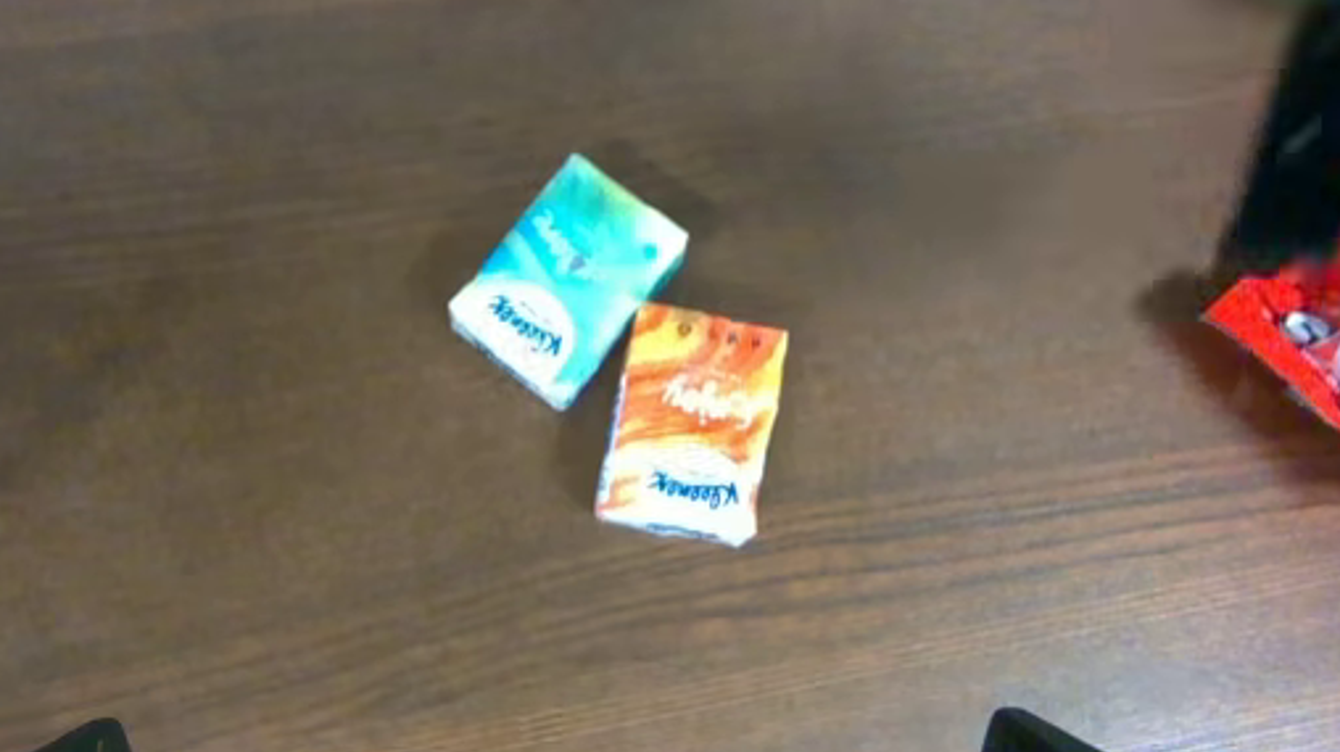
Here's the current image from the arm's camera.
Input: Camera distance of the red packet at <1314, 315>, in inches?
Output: It's about 12.4 in away.
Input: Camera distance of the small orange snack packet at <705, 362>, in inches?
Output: It's about 11.5 in away.
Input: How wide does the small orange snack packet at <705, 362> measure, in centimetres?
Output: Somewhere near 5.0 cm.
